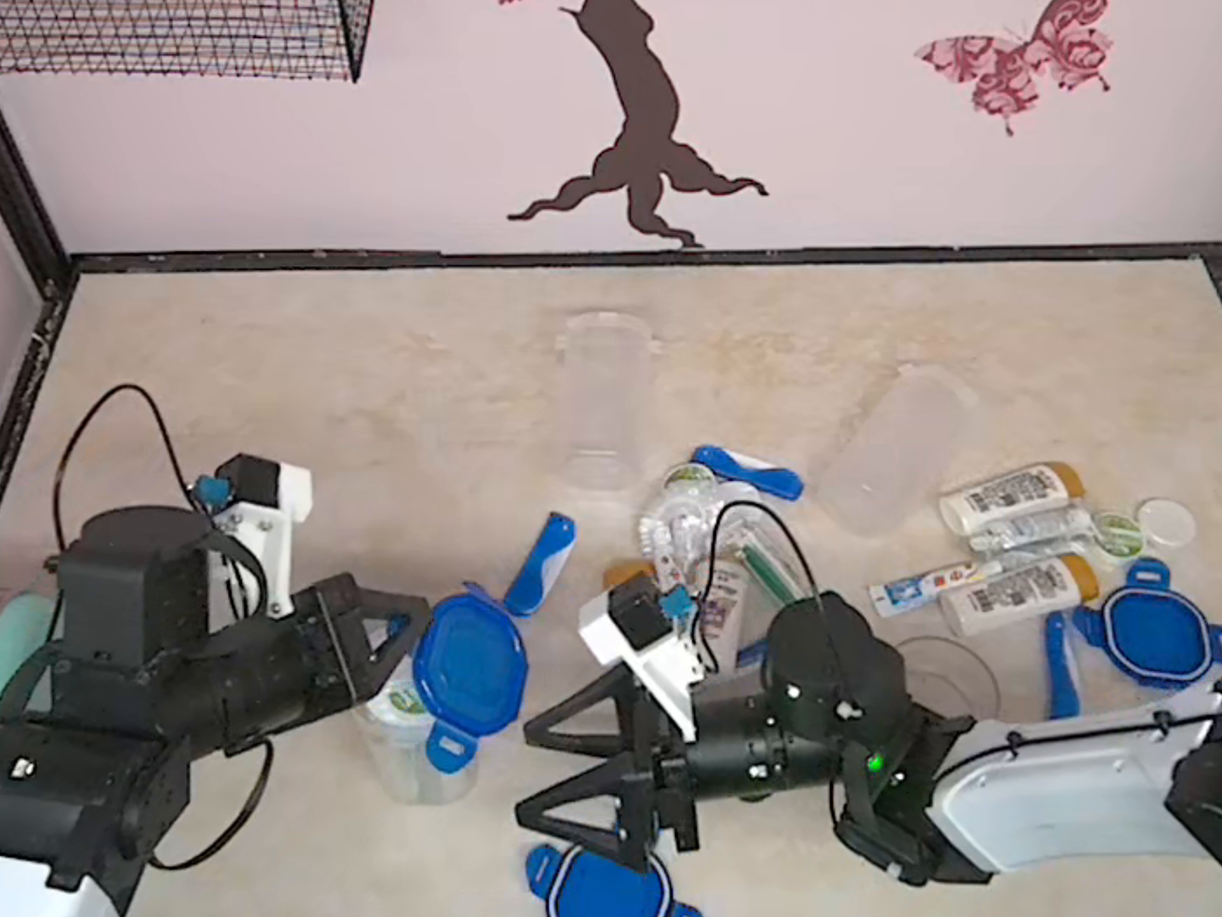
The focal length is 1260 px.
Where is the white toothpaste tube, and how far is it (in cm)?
(888, 597), 99.6 cm
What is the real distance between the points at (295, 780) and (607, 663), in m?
0.344
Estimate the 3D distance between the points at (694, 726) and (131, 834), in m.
0.323
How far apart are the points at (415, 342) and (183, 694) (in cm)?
61.0
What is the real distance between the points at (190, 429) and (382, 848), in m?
0.417
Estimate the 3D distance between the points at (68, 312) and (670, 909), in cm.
78.3
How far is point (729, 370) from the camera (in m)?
1.153
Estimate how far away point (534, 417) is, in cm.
112.5
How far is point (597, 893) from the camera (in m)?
0.859
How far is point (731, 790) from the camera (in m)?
0.725
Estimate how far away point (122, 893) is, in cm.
52.9
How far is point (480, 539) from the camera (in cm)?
104.3
